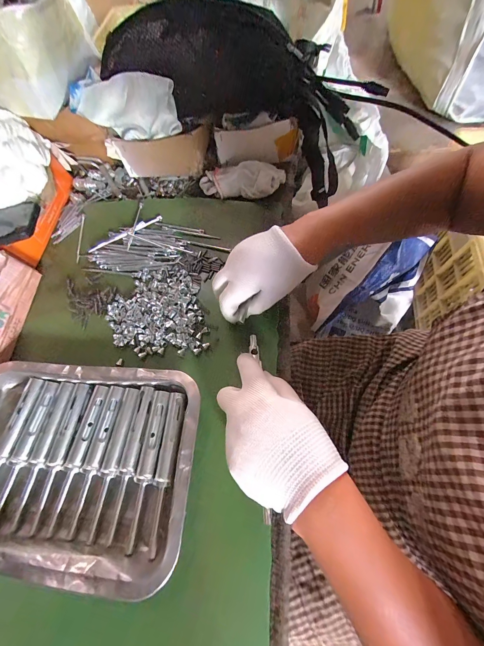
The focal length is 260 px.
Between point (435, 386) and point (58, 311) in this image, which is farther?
point (58, 311)

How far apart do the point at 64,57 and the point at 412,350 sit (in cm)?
58.5

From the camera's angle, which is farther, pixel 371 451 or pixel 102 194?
pixel 102 194

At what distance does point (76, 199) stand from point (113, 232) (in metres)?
0.103

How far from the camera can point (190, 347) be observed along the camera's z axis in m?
0.319

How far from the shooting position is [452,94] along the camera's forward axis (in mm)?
905

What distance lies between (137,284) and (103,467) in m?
0.222

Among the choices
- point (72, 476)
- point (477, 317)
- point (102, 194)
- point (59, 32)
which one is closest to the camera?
point (477, 317)

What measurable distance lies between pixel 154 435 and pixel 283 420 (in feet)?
0.469

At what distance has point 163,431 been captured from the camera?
27.5 centimetres

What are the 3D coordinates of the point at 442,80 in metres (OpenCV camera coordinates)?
(0.705, -0.849, 0.922)

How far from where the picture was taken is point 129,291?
1.178 feet

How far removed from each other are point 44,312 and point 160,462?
26.2 cm

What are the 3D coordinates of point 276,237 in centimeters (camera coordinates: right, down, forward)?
(3.4, -8.6, 26.5)

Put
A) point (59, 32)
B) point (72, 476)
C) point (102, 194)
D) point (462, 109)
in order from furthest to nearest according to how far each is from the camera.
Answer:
point (462, 109) → point (102, 194) → point (59, 32) → point (72, 476)

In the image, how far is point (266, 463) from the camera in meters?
0.202

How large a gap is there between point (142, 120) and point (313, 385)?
0.444 metres

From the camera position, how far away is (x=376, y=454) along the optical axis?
1.043 feet

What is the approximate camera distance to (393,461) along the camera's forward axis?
0.952 ft

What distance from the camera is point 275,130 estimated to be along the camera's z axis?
1.267 feet

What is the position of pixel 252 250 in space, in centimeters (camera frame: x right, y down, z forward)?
(1.1, -7.4, 26.8)

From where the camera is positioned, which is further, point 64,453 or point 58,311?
point 58,311

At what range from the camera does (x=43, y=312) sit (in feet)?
1.184
